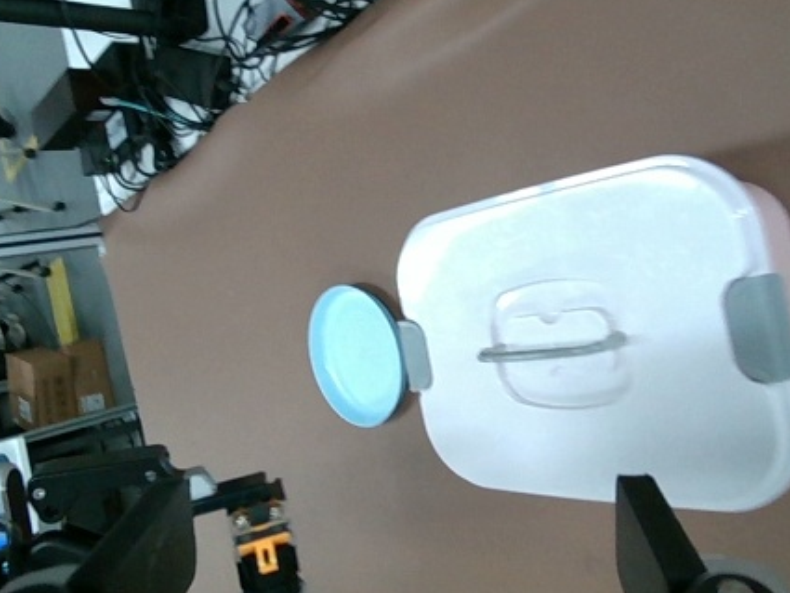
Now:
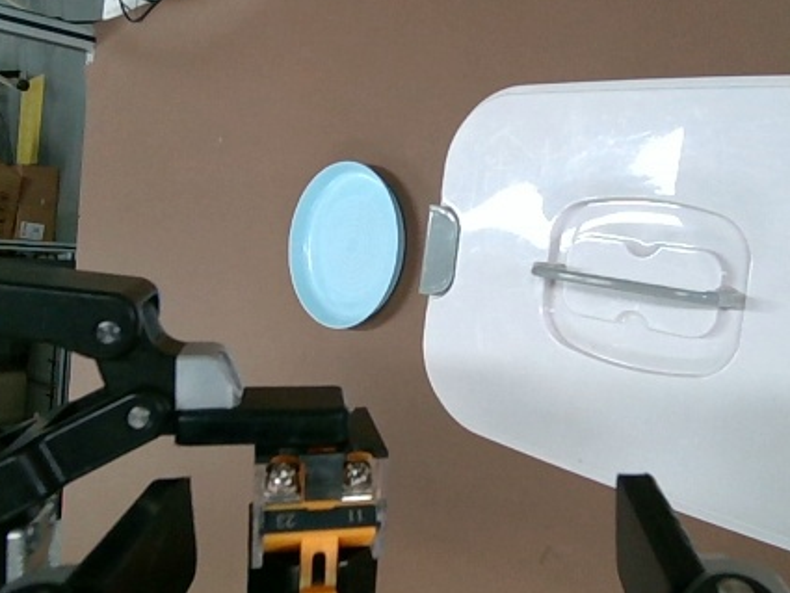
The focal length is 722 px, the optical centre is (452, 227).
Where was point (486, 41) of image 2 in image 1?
[412, 161]
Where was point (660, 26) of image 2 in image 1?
[535, 119]
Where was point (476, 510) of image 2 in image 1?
[525, 542]
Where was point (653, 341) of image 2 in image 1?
[578, 383]
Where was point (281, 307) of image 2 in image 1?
[323, 420]
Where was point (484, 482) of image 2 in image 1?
[524, 518]
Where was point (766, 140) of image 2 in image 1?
[601, 221]
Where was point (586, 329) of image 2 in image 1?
[533, 387]
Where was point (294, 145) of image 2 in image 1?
[292, 282]
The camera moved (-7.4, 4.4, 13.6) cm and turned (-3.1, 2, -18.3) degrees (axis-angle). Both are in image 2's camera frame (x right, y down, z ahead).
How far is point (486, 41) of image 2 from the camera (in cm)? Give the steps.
In image 1: (412, 161)
Lens distortion: small
With the camera's turn undone = (412, 161) rotated by (3.1, -2, 18.3) degrees = (416, 109)
Parallax in x = 416 - 486 = -70 px
Pixels from centre = 416 - 452 = -36 px
Depth = (focal length * move right - pixels from centre * move ahead) / parallax = (722 * (-7.4) - (-36) * 13.6) / (-70) = (-5342.8 - (-489.6)) / (-70) = -4853.2 / (-70) = 69.3 cm
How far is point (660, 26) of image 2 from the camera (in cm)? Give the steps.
In image 1: (535, 119)
Lens distortion: small
With the camera's turn undone = (535, 119) rotated by (3.1, -2, 18.3) degrees = (547, 108)
Parallax in x = 547 - 660 = -113 px
Pixels from centre = 547 - 452 = 95 px
Depth = (focal length * move right - pixels from centre * move ahead) / parallax = (722 * (-7.4) - 95 * 13.6) / (-113) = (-5342.8 - 1292) / (-113) = -6634.8 / (-113) = 58.7 cm
